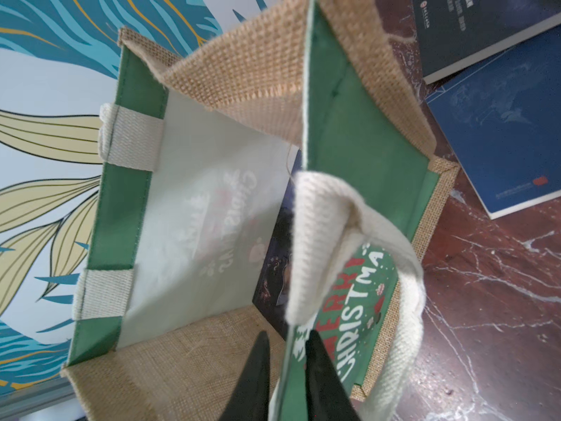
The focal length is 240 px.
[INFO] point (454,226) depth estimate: 8.8 in.
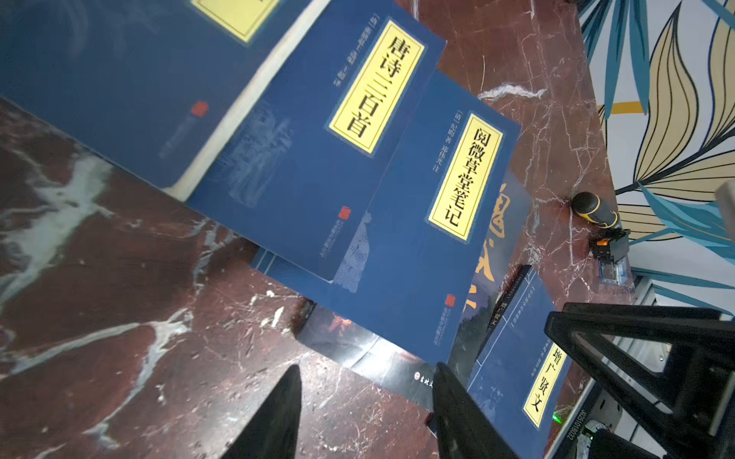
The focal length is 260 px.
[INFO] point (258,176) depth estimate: 5.6 in.
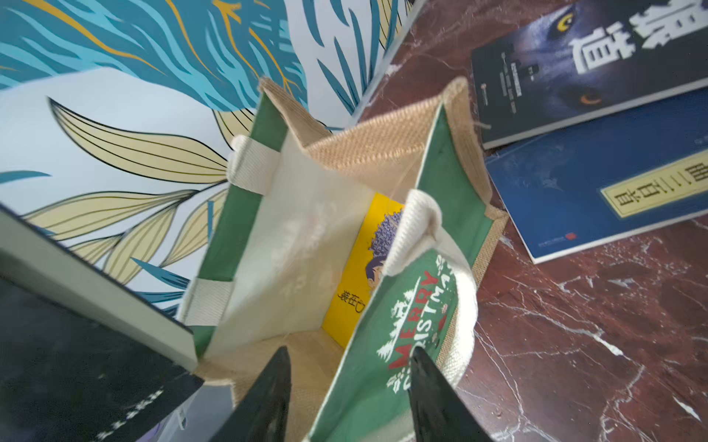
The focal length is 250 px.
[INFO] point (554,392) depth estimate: 9.5 in.
